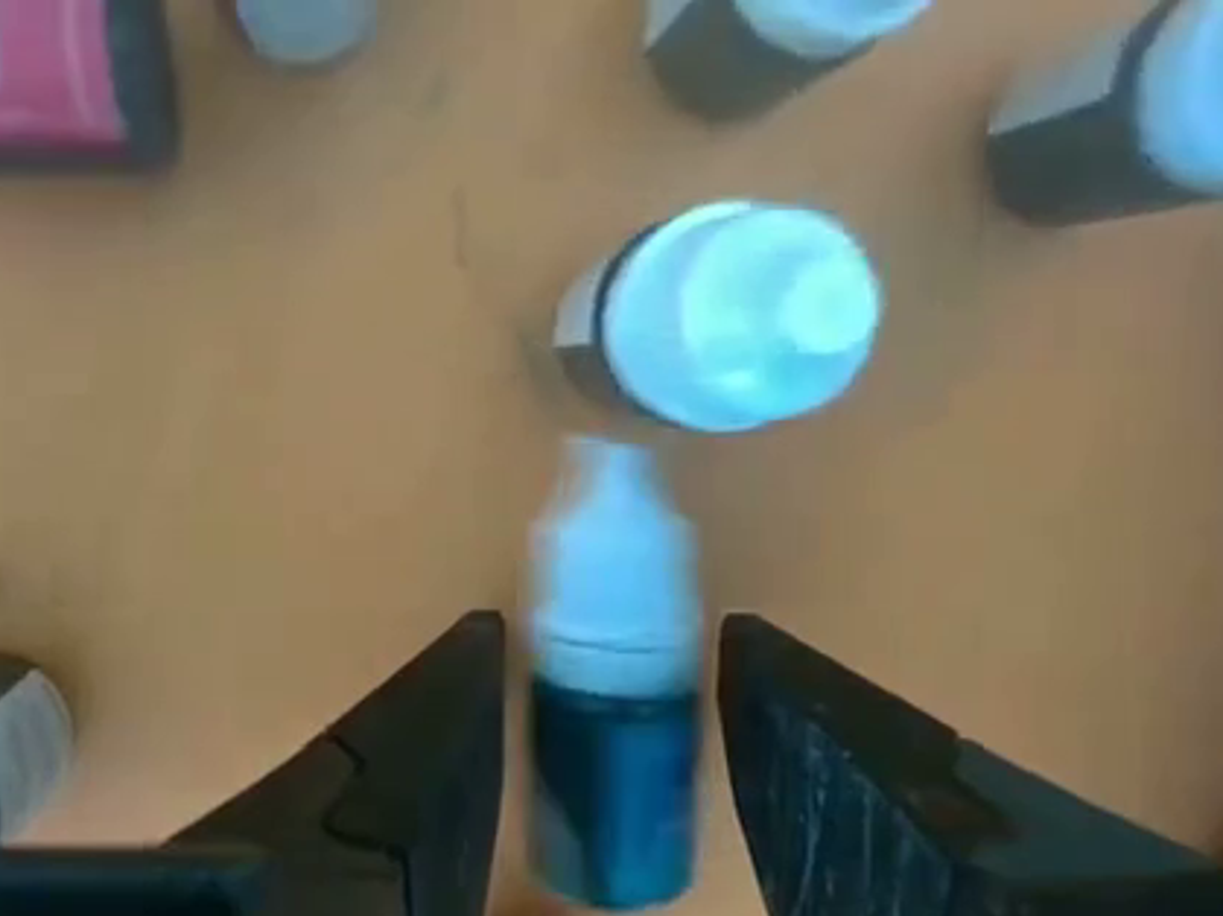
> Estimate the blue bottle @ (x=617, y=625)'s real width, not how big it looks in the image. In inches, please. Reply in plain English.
Around 0.7 in, I'd say.
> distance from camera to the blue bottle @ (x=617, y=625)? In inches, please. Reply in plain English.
3.8 in, roughly.
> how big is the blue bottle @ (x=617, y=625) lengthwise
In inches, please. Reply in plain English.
around 1.9 in
